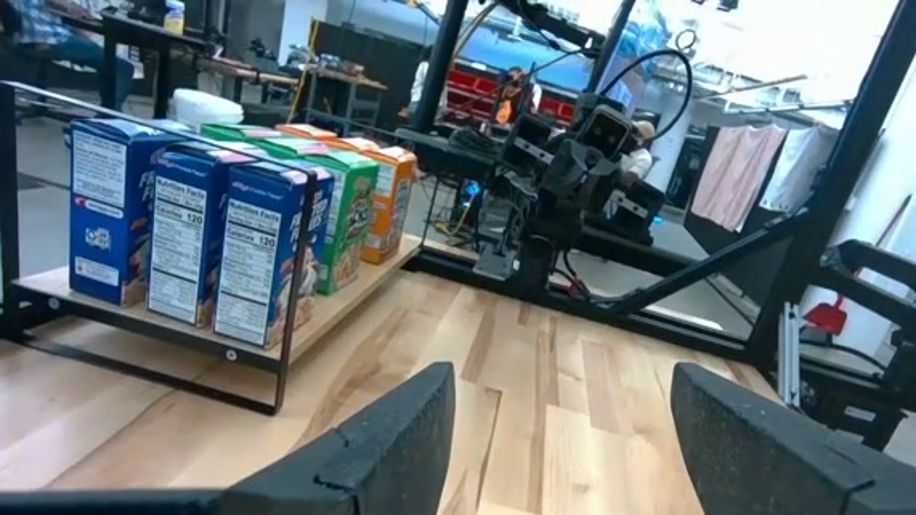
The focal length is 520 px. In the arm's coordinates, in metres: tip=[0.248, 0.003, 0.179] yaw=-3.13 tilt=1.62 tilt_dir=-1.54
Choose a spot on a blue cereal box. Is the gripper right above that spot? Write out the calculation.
Blue cereal box: pixel (116, 145)
Going straight down, the gripper lands: below the picture
Offset right in the picture ≈ -0.270 m
Offset up in the picture ≈ 0.240 m
Picture right, in the arm's axes = (cos(yaw), sin(yaw)) = (cos(-3.13), sin(-3.13)) = (-1.000, -0.012)
Picture up, in the arm's axes = (-sin(yaw), cos(yaw)) = (0.012, -1.000)
Move = offset right · picture right + offset up · picture up = -0.270 · (-1.000, -0.012) + 0.240 · (0.012, -1.000) = (0.273, -0.237) m
Goal = tip + move = (0.248, 0.003) + (0.273, -0.237) = (0.521, -0.234) m
Length of the move = √(0.273² + (-0.237)²) = 0.362 m
Lined up (within 0.02 m)? 0.362 ≥ 0.02, so no
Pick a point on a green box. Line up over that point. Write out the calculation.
Green box: pixel (350, 167)
Going straight down, the gripper lands: below the picture
Offset right in the picture ≈ -0.159 m
Offset up in the picture ≈ 0.365 m
Picture right, in the arm's axes = (cos(yaw), sin(yaw)) = (cos(-3.13), sin(-3.13)) = (-1.000, -0.012)
Picture up, in the arm's axes = (-sin(yaw), cos(yaw)) = (0.012, -1.000)
Move = offset right · picture right + offset up · picture up = -0.159 · (-1.000, -0.012) + 0.365 · (0.012, -1.000) = (0.163, -0.363) m
Goal = tip + move = (0.248, 0.003) + (0.163, -0.363) = (0.411, -0.360) m
Length of the move = √(0.163² + (-0.363)²) = 0.398 m
Already lined up (within 0.02 m)? 0.398 ≥ 0.02, so no
